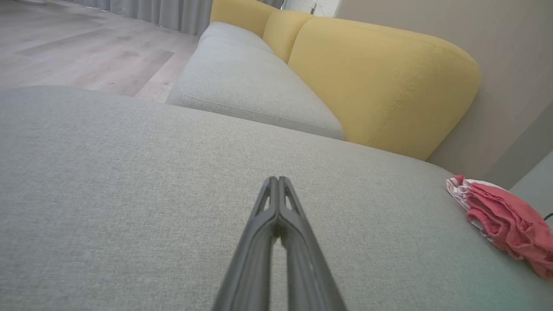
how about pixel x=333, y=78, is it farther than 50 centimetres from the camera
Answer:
Yes.
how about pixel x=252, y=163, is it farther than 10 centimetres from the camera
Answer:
Yes.
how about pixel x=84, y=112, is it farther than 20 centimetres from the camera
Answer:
Yes.
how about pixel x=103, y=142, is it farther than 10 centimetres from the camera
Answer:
Yes.
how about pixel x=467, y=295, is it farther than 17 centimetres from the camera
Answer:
Yes.
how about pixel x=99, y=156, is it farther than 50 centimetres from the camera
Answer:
No.
